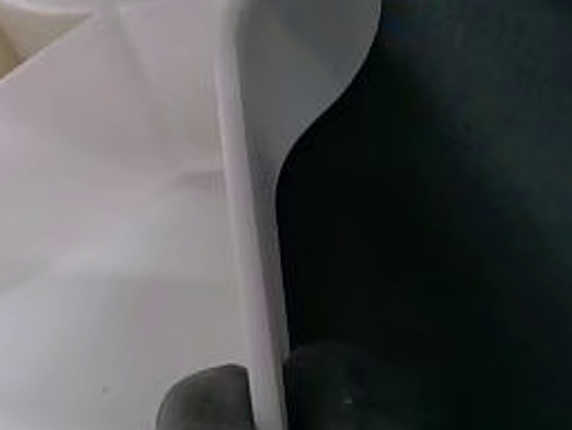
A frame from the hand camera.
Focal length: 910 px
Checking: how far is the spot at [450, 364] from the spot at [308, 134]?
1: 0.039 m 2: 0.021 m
1: 0.039 m
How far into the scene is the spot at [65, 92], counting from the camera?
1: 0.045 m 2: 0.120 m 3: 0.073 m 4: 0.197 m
2: 0.120 m
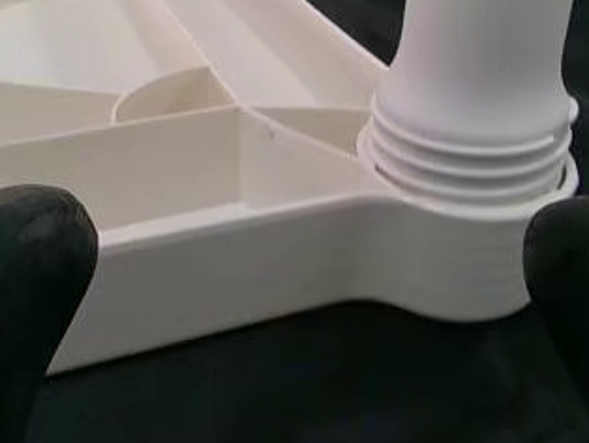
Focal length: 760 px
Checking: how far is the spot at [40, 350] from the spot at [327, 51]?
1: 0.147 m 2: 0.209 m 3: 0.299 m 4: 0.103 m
2: 0.209 m
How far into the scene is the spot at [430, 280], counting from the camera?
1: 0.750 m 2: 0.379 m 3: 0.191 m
3: 0.191 m
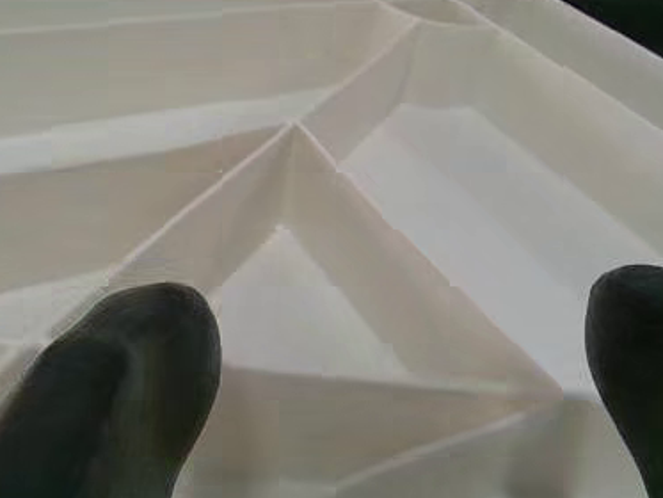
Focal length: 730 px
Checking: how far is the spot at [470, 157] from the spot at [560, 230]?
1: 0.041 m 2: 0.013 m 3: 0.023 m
1: 0.041 m
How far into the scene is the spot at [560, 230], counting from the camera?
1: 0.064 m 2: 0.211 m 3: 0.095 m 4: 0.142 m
2: 0.211 m
